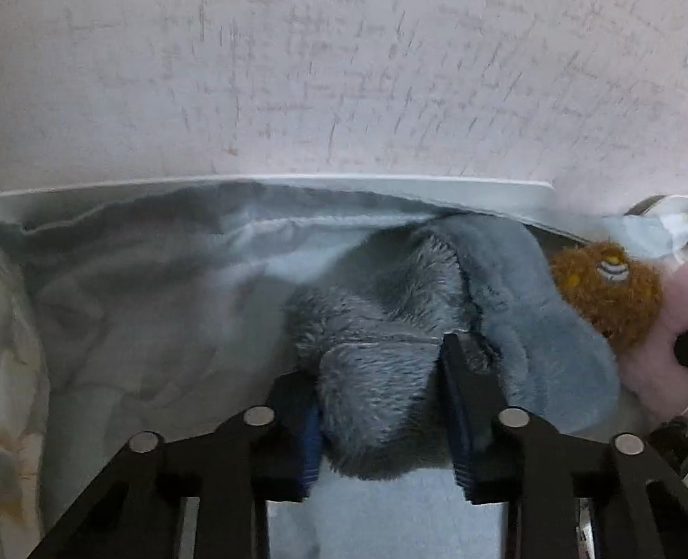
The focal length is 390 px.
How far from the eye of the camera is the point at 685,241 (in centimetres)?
23.3

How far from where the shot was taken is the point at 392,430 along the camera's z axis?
0.095 metres

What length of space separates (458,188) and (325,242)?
0.065 metres

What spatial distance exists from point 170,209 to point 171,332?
0.159 ft

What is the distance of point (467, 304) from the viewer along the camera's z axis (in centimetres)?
13.1

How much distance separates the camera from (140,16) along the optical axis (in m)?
0.081

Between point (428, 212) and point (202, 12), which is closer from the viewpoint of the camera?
point (202, 12)

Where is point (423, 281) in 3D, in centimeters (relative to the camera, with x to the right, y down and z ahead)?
(2.7, 0.1, 13.2)

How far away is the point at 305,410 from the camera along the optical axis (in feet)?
0.277

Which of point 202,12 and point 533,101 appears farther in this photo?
point 533,101

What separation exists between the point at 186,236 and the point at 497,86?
0.437ft

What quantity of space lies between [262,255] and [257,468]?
10.3 centimetres

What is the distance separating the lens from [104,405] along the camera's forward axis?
4.64 inches

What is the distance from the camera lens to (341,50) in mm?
104

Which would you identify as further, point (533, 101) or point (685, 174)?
point (685, 174)

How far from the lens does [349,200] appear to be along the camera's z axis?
6.41 inches

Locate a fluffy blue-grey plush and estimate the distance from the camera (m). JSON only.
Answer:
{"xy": [387, 338], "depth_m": 0.110}

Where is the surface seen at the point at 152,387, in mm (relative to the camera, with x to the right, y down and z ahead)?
(-70, 39, 125)
